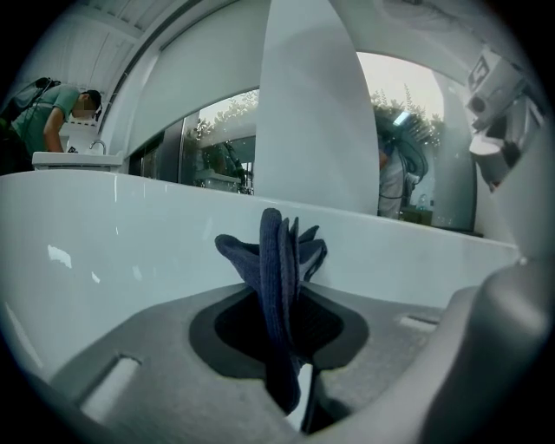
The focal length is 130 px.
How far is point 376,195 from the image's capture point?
0.17 meters

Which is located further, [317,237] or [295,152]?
[295,152]

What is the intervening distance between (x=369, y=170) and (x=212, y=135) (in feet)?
2.90

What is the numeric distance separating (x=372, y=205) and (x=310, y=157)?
4.73 inches

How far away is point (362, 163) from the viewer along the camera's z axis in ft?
0.55

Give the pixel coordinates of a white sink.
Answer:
(74, 161)

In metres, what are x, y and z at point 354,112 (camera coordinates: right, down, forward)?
(0.121, -0.173, 0.156)

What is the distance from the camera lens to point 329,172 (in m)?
0.18

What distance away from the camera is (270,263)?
82mm

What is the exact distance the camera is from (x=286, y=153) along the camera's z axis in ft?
0.65

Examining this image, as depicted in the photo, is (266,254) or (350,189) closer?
(266,254)

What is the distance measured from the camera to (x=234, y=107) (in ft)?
1.95

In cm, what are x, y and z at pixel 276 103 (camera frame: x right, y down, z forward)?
(-0.4, -21.1, 19.0)

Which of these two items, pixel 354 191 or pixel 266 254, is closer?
pixel 266 254

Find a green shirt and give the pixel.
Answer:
(48, 108)

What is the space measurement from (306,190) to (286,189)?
32 mm

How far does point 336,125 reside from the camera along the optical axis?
16.9 cm

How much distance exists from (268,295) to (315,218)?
0.09 meters

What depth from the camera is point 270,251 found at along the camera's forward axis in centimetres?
8.4
